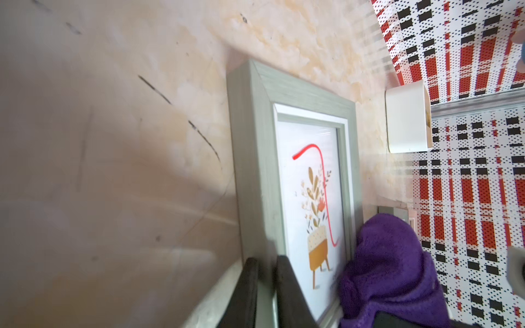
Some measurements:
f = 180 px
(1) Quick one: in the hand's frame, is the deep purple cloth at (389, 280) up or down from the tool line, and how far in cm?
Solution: Down 5.5 centimetres
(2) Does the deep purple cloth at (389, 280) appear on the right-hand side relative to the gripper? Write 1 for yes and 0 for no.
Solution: 1
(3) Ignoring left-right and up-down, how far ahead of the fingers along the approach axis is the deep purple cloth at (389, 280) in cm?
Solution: 2.6 centimetres
